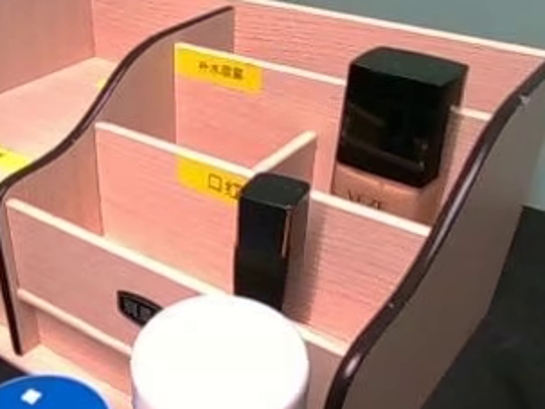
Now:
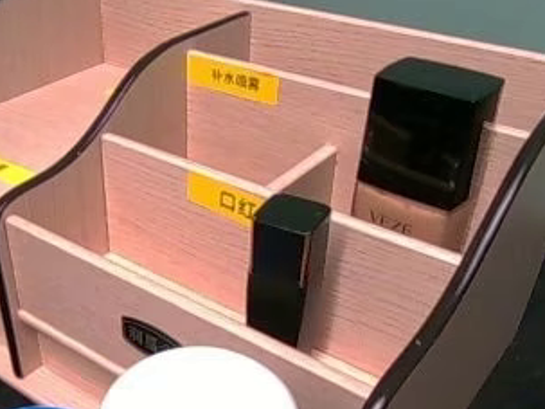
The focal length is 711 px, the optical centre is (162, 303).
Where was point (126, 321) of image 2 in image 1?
[122, 295]
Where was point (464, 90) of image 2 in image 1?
[431, 76]
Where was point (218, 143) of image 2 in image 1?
[205, 130]
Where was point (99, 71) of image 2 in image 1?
[91, 64]
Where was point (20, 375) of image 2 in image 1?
[20, 353]
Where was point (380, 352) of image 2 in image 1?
[356, 318]
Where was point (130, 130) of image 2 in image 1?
[122, 119]
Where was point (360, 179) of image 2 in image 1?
[338, 161]
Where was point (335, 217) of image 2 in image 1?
[315, 195]
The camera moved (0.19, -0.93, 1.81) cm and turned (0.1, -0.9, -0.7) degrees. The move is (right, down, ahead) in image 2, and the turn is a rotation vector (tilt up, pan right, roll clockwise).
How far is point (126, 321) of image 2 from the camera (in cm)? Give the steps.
Same point in image 1: (122, 295)
Lens distortion: small
With the camera's turn undone = (122, 295) rotated by (-0.1, 0.9, 0.7) degrees = (133, 296)
Shift in y = 296 - 321 = -25 px
Pixels from centre = 296 - 303 = -7 px
Depth = (focal length * move down - pixels from centre * move ahead) / shift = (711 * (-0.93) - (-7) * 1.81) / (-25) = (-661.23 - (-12.67)) / (-25) = -648.56 / (-25) = 25.9 cm
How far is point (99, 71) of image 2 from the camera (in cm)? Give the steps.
Same point in image 1: (91, 64)
Lens distortion: small
With the camera's turn undone = (91, 64) rotated by (-0.1, 0.9, 0.7) degrees = (105, 65)
Shift in x = 105 - 99 = 6 px, too small to triangulate
Estimated depth: about 42.9 cm
